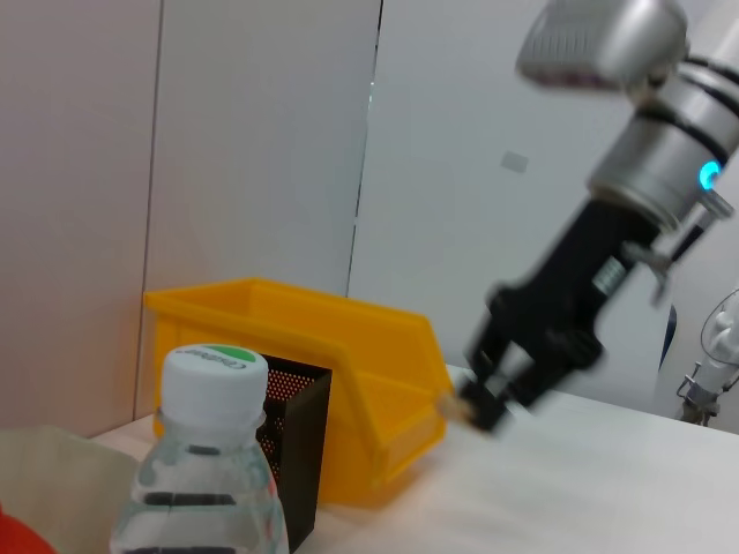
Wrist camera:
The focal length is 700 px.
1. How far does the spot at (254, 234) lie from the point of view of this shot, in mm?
approximately 726 mm
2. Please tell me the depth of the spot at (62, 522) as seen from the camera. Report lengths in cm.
approximately 40.2 cm
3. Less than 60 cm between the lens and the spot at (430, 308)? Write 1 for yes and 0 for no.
0
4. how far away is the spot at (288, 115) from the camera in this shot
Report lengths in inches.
approximately 29.4 in
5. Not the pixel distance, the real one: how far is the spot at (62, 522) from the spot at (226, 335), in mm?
approximately 165 mm
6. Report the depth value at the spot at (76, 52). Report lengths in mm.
approximately 481 mm
